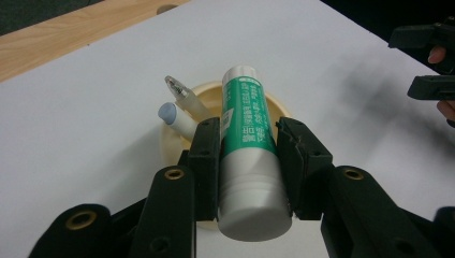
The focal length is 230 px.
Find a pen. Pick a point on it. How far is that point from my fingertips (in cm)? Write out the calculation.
Where the fingertips would meet: at (247, 144), depth ≈ 11.4 cm
Pen: at (179, 120), depth ≈ 13.5 cm
Forward = object depth − fingertip depth = 13.5 − 11.4 = 2.1 cm
Right of the fingertips ≈ -3.7 cm
Down from the fingertips ≈ -1.2 cm
Distance = √(forward² + right² + down²) = √(2.1² + (-3.7)² + (-1.2)²) = 4.4 cm
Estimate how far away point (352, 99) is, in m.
0.34
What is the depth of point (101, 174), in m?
0.22
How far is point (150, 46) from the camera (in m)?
0.32
